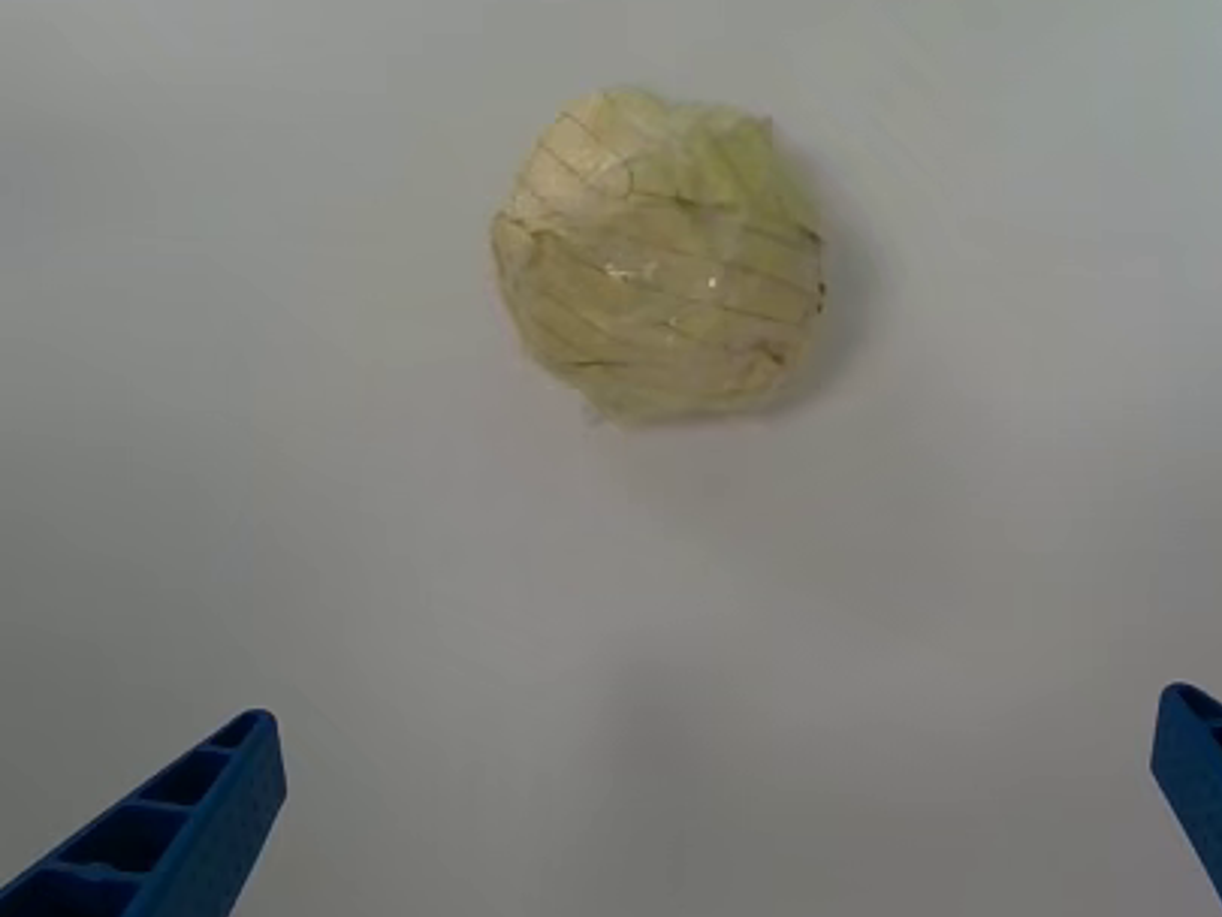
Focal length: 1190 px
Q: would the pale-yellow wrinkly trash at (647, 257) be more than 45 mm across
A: yes
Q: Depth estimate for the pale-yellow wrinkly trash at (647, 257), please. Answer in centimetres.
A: Maybe 21.4 cm.
